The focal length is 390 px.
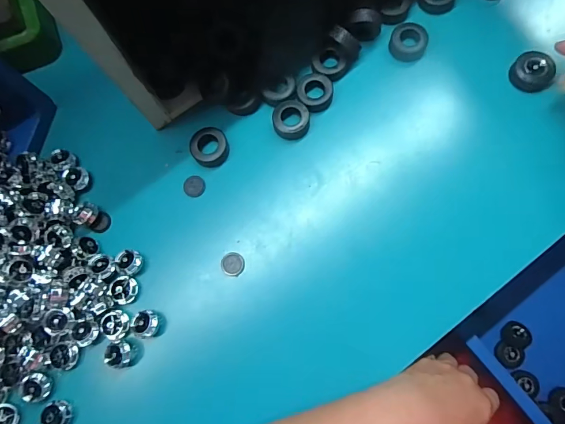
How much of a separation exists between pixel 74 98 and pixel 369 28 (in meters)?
0.321

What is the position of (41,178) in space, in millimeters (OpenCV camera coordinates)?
(-241, -34, 389)

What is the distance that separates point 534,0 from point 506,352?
0.464m

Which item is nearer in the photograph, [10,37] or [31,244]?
[31,244]

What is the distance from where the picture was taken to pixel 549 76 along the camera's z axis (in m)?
0.377

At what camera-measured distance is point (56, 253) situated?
14.39 inches

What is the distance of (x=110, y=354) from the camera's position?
0.347 meters

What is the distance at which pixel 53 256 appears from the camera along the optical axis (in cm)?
36.4

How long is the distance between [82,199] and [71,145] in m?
0.062

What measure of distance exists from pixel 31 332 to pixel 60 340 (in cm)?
2.9

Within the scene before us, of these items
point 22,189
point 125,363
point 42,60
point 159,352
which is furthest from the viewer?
point 159,352

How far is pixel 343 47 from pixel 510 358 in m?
0.494

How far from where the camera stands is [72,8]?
251 mm

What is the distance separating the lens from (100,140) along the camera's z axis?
1.365ft

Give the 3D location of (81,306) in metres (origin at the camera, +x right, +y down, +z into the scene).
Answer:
(-0.186, 0.088, 0.360)

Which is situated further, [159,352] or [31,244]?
[159,352]

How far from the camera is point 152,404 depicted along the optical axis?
0.518 m

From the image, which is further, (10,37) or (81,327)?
(10,37)

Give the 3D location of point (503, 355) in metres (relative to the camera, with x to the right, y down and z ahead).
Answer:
(0.321, 0.209, 0.565)

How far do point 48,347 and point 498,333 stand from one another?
581mm

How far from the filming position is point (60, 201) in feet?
1.261

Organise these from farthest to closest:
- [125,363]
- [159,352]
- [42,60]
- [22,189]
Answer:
[159,352] > [42,60] > [22,189] > [125,363]

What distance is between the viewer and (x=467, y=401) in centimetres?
31.7
